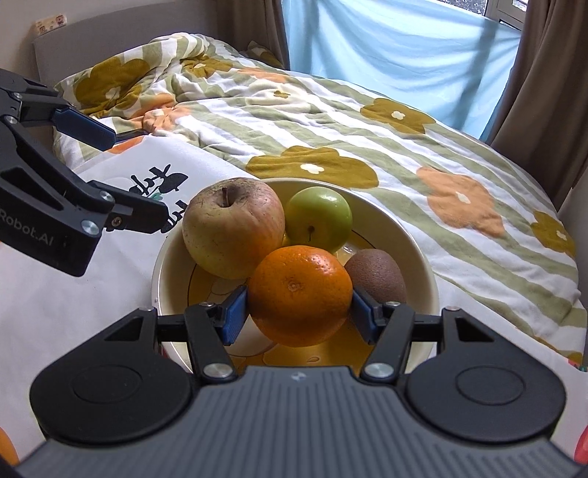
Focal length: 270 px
The kiwi seen at x=377, y=272 is at a depth of 7.0 inches.
In camera coordinates, the surface at x=276, y=175 has a depth of 24.2 inches.
Of the green apple seen at x=318, y=219 and the surface at x=220, y=395, the camera is farther from the green apple seen at x=318, y=219.
Checking the wrinkled red-yellow apple seen at x=233, y=226 against the cream bowl seen at x=418, y=282, the farther from the camera turns out to be the cream bowl.
distance from the green apple seen at x=318, y=219 to the surface at x=406, y=341 is roughly 5.4 inches
Of the pair the surface at x=165, y=194 and the surface at x=201, y=117, the one farther out is the surface at x=201, y=117.
